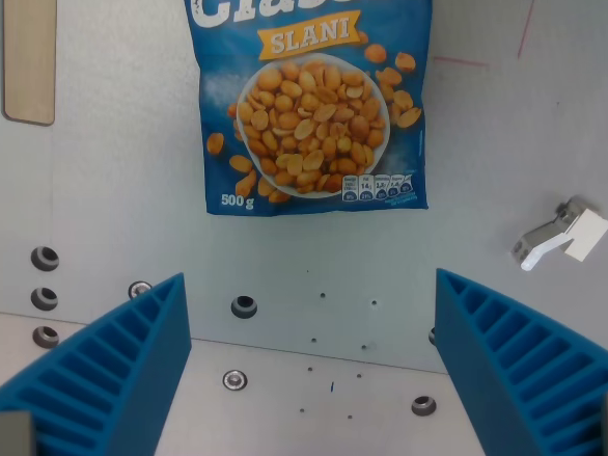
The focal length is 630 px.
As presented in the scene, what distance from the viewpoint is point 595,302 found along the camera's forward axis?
17.18 inches

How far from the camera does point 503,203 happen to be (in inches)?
16.13

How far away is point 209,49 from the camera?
13.72 inches

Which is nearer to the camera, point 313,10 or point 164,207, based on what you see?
point 313,10

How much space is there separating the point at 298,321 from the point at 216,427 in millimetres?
110

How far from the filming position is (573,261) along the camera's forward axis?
16.74 inches

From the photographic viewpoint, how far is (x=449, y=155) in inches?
15.66

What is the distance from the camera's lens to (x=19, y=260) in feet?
1.383

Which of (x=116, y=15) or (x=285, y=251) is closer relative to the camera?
(x=116, y=15)

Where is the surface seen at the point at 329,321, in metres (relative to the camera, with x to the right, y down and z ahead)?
(0.018, 0.066, 0.440)

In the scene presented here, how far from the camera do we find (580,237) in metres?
0.399

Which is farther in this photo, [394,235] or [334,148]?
[394,235]

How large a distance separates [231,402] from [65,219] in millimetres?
176

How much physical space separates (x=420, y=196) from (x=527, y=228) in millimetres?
84

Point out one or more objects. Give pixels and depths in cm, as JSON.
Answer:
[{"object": "wooden strip", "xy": [29, 52], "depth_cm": 37.4}, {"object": "grey metal table", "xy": [115, 194], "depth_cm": 40.5}]

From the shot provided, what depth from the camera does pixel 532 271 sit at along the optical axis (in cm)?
42.8

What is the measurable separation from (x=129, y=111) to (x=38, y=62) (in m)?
0.057

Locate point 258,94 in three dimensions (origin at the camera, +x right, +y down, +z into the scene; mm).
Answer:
(-25, -74, 354)
